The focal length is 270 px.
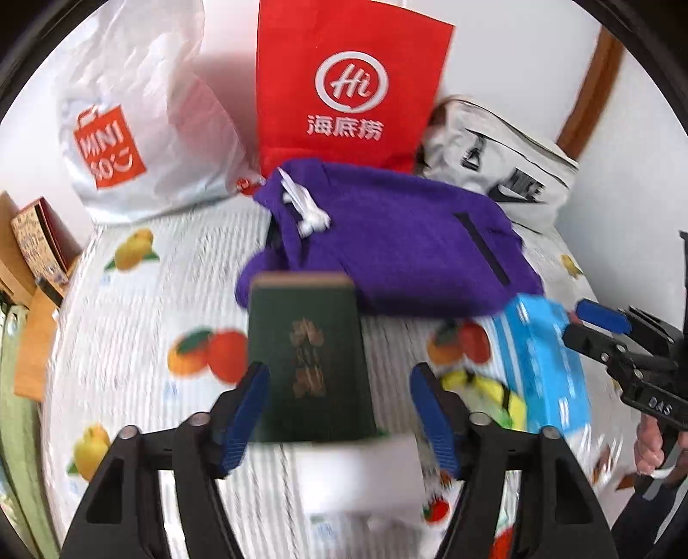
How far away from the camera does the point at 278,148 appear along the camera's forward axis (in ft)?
1.019

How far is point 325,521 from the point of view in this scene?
0.152 m

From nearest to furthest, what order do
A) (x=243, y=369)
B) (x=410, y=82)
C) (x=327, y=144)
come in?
(x=243, y=369) → (x=410, y=82) → (x=327, y=144)

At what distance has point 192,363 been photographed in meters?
0.203

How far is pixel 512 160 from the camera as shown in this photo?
1.050 feet

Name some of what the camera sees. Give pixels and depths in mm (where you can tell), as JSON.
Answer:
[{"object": "white box", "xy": [361, 473], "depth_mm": 140}, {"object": "red Hi bag", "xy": [348, 82], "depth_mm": 234}, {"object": "white Miniso bag", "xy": [142, 112]}, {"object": "crumpled white tissue", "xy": [308, 211], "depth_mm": 286}, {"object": "white Nike bag", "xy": [503, 172], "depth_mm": 333}, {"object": "black watch strap", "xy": [486, 250], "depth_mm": 338}]

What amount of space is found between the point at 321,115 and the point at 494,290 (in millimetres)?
312

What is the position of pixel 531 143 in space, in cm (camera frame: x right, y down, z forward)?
(33.1, -26.9, 30.6)

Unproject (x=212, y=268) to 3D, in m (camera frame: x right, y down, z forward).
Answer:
(-0.136, -0.033, 0.257)

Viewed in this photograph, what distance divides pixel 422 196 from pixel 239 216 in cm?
26.0

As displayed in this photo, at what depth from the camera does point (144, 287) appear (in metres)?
0.230

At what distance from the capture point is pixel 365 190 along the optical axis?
1.147 feet

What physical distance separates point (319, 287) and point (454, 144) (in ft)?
1.129

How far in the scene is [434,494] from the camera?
149 millimetres

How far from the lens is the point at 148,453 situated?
0.188 ft

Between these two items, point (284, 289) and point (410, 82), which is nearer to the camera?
point (284, 289)

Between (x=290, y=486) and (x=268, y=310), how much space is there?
13.9 centimetres

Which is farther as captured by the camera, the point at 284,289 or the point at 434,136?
the point at 434,136
